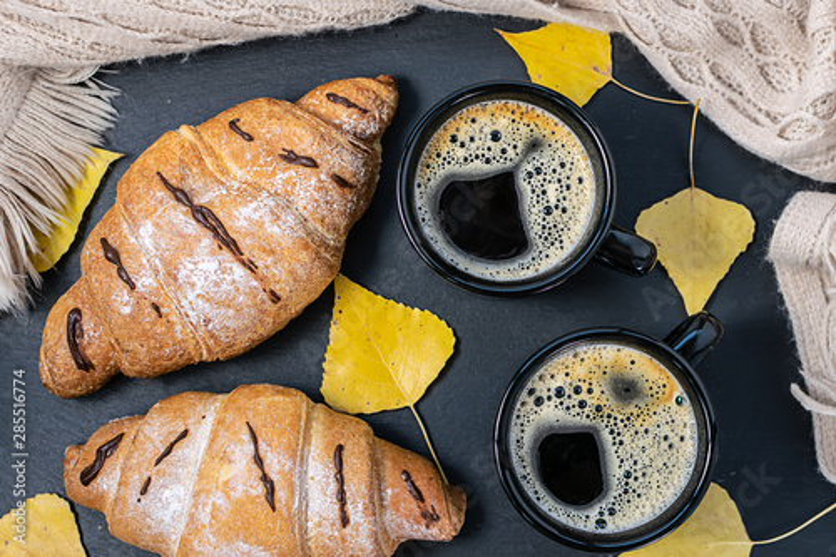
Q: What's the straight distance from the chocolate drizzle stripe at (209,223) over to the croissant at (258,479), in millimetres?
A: 98 mm
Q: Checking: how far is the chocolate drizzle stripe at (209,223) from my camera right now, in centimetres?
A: 42.4 cm
